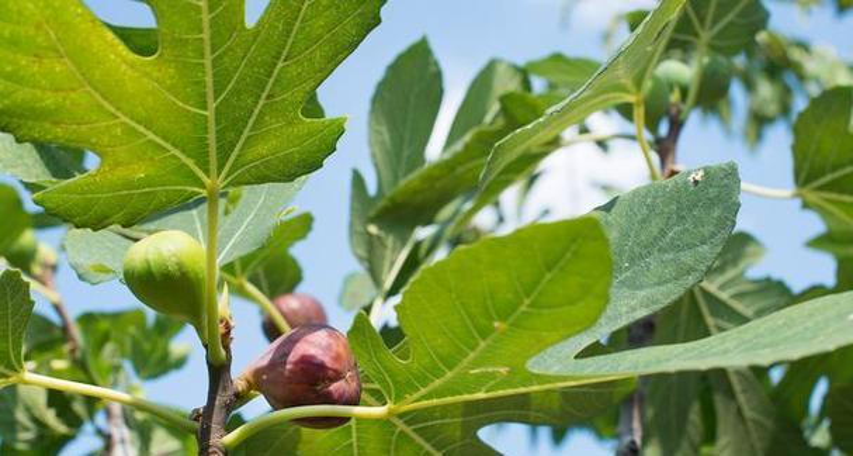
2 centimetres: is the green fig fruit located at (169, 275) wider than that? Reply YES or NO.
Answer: YES
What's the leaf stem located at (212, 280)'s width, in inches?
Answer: 0.2 inches
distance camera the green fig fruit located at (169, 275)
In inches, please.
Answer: 28.6 inches
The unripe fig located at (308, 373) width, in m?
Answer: 0.044 metres
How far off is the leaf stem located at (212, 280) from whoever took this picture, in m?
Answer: 0.754 metres
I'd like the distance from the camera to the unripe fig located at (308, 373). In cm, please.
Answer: 75.8 centimetres
